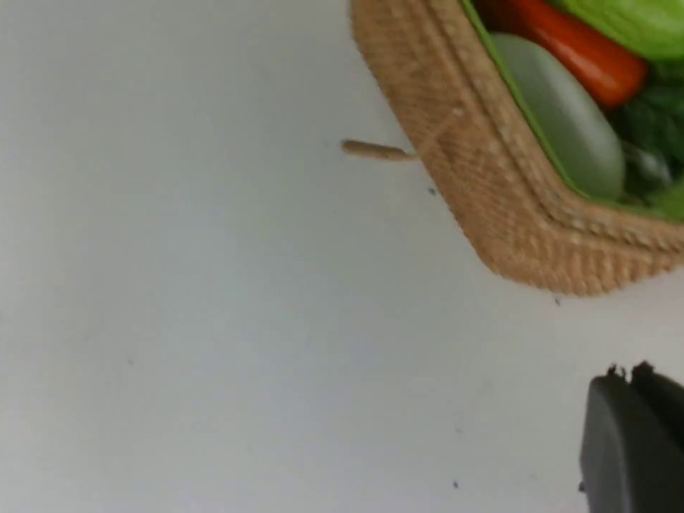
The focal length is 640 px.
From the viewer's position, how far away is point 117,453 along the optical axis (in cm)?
37.3

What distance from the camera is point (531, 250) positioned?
0.30 m

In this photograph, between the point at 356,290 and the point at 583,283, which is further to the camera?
the point at 356,290

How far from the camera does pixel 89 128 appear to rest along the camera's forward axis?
0.42 m

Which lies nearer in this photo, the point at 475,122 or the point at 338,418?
the point at 475,122

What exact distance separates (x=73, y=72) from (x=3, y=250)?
124 mm

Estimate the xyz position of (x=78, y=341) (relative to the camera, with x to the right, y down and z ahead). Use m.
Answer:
(-0.154, 0.050, 0.389)

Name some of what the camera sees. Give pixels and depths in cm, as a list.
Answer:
- white radish (564, 121): 33.1 cm

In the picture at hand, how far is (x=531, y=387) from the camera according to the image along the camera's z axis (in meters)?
0.37

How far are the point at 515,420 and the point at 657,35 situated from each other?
221mm

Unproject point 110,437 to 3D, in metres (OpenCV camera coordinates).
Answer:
(-0.131, 0.103, 0.375)

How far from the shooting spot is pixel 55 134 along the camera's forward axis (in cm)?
42.4

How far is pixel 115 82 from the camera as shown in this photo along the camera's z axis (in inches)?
16.96

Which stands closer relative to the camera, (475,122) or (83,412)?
(475,122)

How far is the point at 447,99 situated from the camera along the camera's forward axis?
30.2 centimetres

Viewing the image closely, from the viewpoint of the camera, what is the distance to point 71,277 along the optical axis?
0.40 meters

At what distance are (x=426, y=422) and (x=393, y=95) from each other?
0.20 metres

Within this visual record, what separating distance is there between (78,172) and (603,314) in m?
0.33
